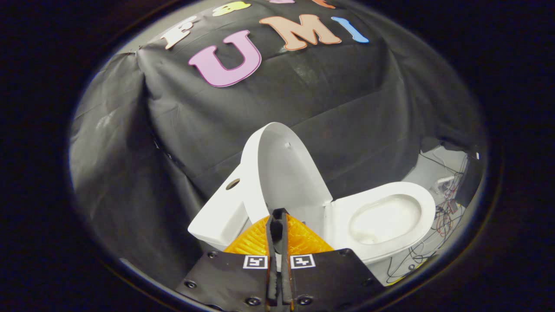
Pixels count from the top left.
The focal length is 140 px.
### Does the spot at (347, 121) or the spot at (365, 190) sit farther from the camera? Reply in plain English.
Depth comparison of the spot at (347, 121) and the spot at (365, 190): the farther is the spot at (365, 190).

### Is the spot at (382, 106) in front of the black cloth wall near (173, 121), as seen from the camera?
no

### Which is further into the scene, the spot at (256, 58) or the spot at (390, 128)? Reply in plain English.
Ranking the spot at (256, 58) and the spot at (390, 128) by depth, the farther comes out as the spot at (390, 128).

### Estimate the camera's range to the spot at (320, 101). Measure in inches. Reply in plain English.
The distance from the camera to the spot at (320, 101) comes out to 21.8 inches.

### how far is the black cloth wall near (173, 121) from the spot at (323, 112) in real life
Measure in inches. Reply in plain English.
The vector from the spot at (323, 112) to the black cloth wall near (173, 121) has a length of 27.4 inches.

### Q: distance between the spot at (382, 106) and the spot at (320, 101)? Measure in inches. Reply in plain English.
The distance of the spot at (382, 106) from the spot at (320, 101) is about 15.5 inches.

